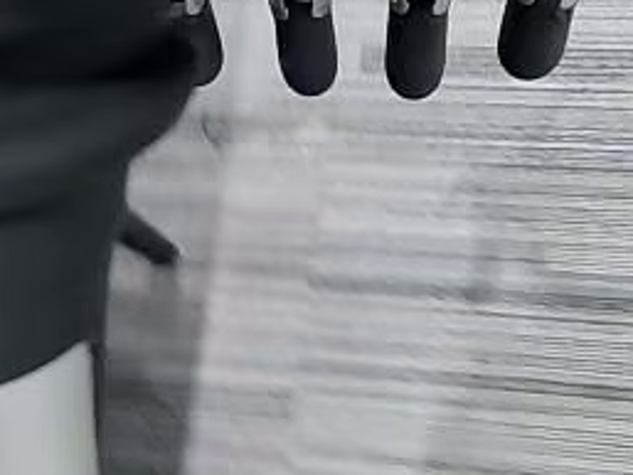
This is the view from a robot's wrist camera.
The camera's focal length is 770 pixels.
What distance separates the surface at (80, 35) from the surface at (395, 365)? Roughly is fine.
21 inches.
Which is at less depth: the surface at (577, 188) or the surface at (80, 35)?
The surface at (80, 35).
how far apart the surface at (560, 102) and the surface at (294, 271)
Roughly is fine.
10 inches.
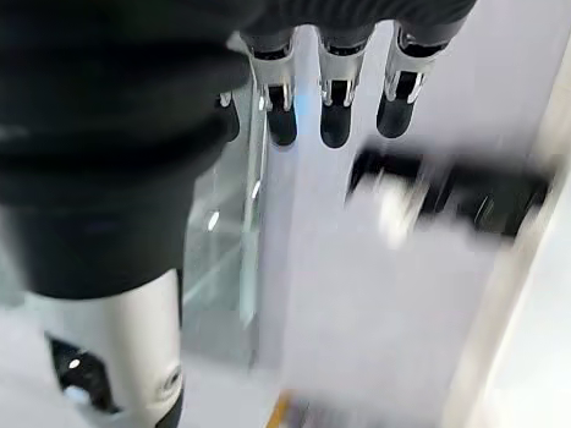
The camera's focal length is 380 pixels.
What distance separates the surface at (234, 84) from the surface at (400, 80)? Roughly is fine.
4 inches.
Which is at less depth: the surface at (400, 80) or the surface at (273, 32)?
The surface at (273, 32).
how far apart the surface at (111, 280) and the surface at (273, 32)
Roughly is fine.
3 inches.
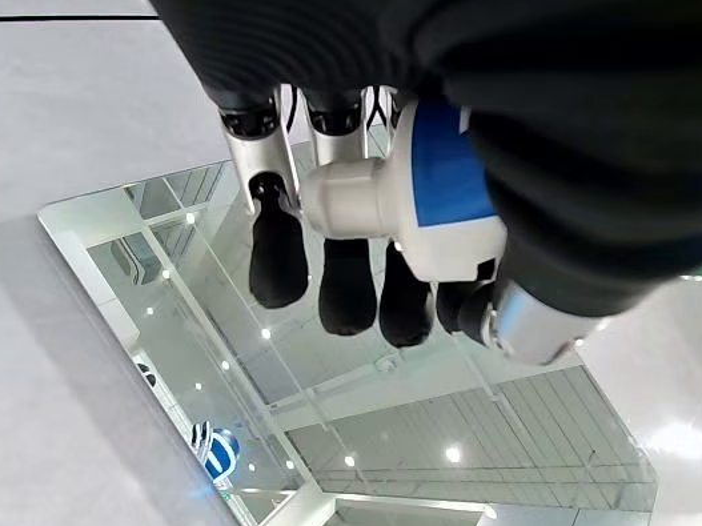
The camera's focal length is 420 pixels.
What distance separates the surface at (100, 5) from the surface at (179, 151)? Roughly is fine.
7 inches.
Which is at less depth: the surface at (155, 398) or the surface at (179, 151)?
The surface at (155, 398).
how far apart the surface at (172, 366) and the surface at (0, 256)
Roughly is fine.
6 inches.
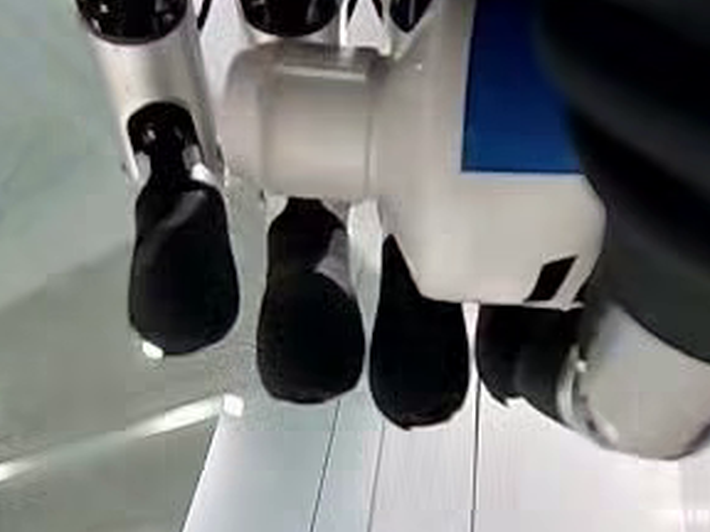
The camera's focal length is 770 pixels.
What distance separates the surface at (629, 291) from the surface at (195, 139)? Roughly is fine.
3 inches.
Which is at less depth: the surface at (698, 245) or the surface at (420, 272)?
The surface at (698, 245).
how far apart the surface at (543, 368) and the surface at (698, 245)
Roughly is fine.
2 inches.
